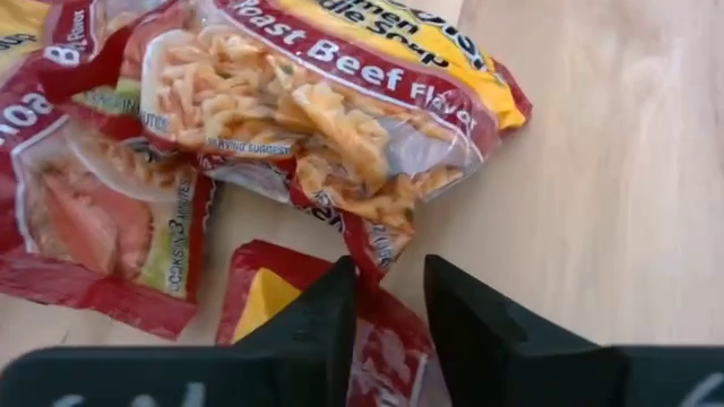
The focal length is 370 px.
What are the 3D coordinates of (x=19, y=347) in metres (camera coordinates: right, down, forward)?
(-0.118, 0.049, 0.126)

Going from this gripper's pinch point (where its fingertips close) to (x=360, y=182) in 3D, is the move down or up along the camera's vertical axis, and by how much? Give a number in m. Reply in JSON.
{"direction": "up", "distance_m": 0.024}

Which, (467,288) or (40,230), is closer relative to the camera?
(467,288)

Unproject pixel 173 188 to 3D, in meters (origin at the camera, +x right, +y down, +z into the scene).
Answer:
(-0.057, -0.005, 0.113)

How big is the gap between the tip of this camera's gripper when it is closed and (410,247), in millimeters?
22

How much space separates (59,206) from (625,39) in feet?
0.71

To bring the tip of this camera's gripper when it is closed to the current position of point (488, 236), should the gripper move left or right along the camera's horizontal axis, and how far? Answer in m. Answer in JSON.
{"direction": "right", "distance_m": 0.035}

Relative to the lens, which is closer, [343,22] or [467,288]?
[467,288]

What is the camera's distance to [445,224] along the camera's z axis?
0.432 feet

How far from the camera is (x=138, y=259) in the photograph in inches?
4.10

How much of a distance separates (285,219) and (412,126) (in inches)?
2.47

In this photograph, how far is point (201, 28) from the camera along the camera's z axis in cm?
10.3

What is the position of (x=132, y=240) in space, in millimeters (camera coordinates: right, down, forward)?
(-65, 10, 105)

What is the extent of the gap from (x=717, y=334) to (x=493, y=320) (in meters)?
0.10

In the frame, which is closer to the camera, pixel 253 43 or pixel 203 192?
pixel 253 43

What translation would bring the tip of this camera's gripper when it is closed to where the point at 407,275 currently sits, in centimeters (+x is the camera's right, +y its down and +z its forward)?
(0.6, 0.5, 1.7)

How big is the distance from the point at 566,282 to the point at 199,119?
0.12m

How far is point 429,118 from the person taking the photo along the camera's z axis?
9.5cm

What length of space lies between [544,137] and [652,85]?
0.167 ft

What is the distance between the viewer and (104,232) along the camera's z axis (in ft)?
0.34

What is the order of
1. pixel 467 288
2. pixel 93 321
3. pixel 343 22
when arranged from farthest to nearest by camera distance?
1. pixel 93 321
2. pixel 343 22
3. pixel 467 288

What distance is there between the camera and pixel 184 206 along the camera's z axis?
11.3 cm

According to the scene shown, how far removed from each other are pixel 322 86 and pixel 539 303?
3.81 inches

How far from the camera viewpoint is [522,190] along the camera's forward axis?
134 millimetres

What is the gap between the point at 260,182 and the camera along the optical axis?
110mm

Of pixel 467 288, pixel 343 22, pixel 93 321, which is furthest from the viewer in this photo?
pixel 93 321

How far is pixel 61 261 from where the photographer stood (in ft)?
0.35
